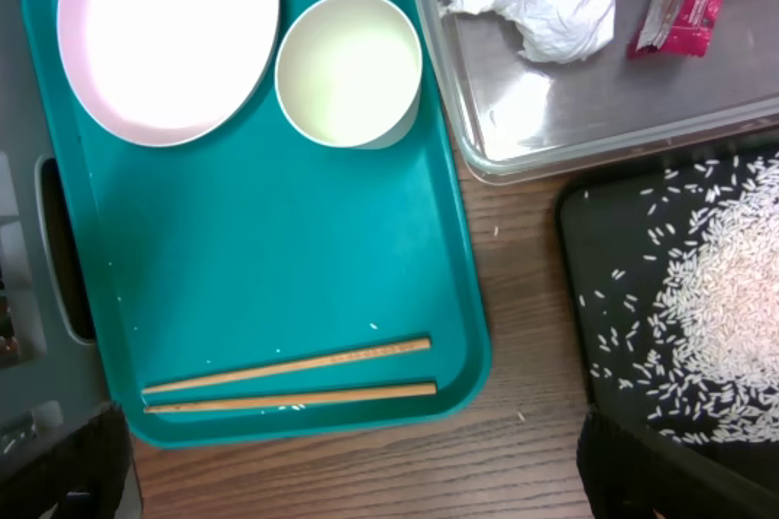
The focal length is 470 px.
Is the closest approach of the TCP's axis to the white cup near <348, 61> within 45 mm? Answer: no
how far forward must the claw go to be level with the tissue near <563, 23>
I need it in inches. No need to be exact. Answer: 8 in along the approach axis.
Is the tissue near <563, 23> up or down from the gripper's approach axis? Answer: It's up in the gripper's frame.
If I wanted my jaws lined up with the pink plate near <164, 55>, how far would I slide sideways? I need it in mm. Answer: About 145 mm left.
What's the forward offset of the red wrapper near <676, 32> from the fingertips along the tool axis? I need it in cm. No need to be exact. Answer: Close to 18 cm.
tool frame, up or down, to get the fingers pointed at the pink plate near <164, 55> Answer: You'd move up.
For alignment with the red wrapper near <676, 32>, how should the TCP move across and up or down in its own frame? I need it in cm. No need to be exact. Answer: It's 16 cm right and 8 cm up.
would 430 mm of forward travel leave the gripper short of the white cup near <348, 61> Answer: no
